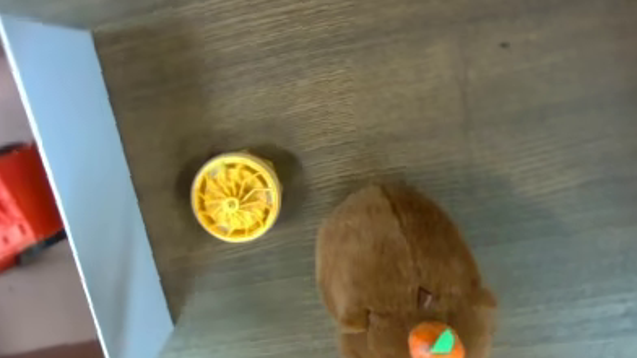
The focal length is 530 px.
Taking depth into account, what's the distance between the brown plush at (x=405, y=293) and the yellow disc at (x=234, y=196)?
About 118 millimetres.
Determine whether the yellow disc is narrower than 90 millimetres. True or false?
True.
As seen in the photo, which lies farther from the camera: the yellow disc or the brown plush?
The yellow disc.
